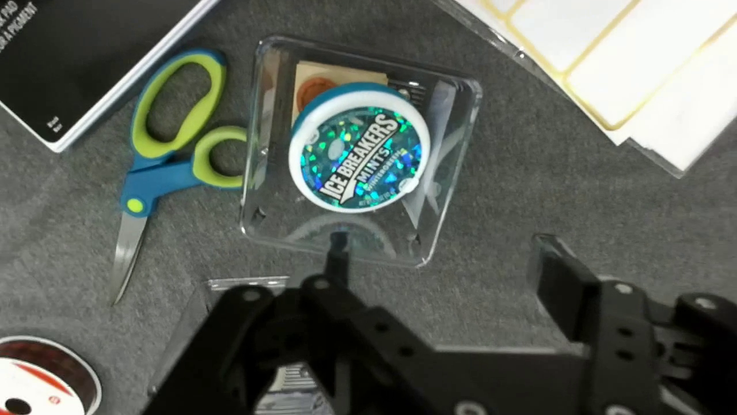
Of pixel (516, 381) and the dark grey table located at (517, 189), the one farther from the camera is the dark grey table located at (517, 189).
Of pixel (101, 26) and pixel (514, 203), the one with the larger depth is pixel (514, 203).
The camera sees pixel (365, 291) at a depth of 32.6 cm.
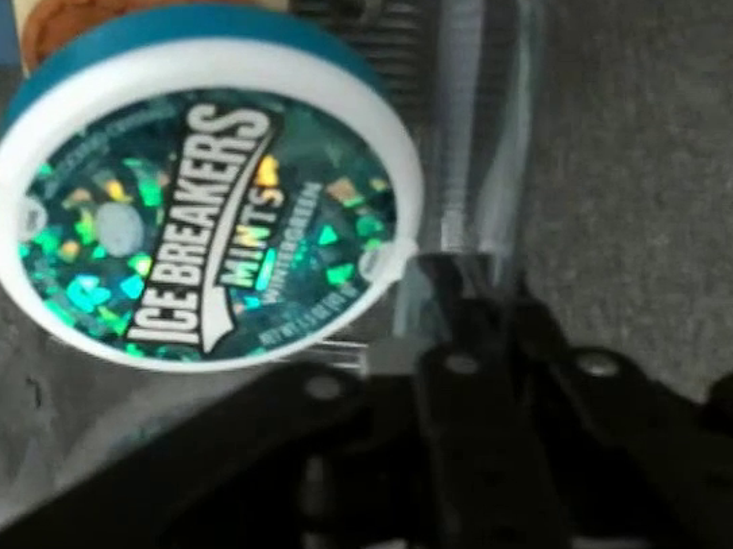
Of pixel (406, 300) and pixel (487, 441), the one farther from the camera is pixel (406, 300).
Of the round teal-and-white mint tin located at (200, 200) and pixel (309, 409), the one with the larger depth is the round teal-and-white mint tin located at (200, 200).
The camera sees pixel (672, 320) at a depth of 25.2 cm.
